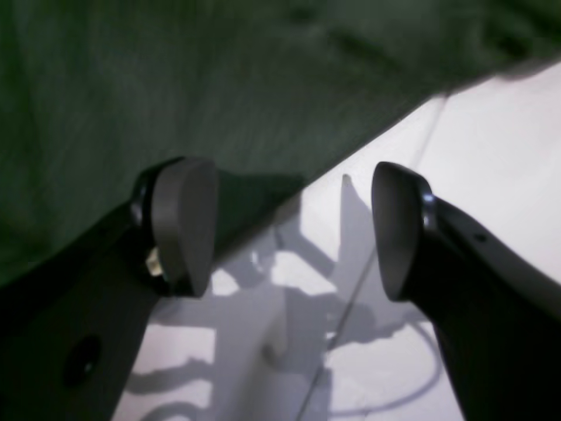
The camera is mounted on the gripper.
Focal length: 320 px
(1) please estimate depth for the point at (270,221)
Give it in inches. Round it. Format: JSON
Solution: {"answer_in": 7}
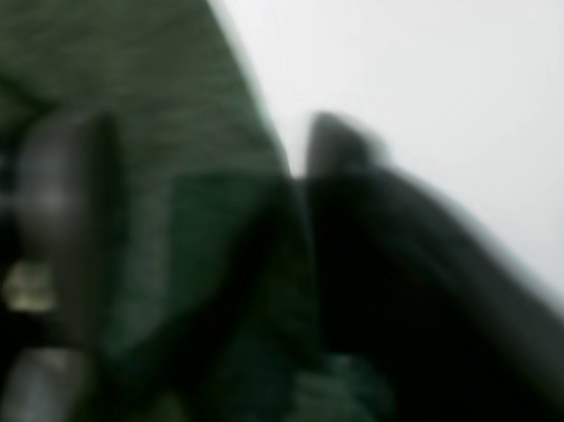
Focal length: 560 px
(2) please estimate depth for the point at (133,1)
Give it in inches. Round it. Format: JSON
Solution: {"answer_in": 4}
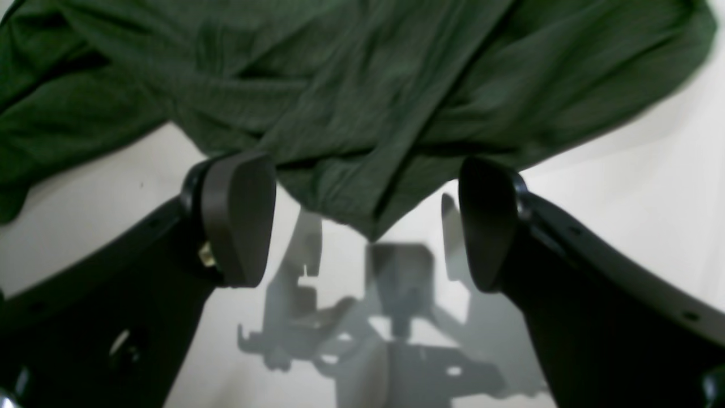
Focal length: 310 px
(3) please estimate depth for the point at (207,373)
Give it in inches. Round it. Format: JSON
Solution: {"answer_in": 8}
